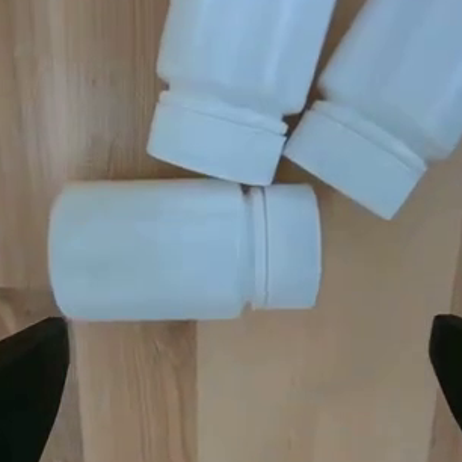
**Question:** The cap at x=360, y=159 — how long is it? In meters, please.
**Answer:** 0.03 meters.

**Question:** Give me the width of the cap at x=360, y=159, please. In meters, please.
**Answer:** 0.02 meters.

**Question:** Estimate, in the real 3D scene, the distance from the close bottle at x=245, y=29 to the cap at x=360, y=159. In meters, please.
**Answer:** 0.04 meters.

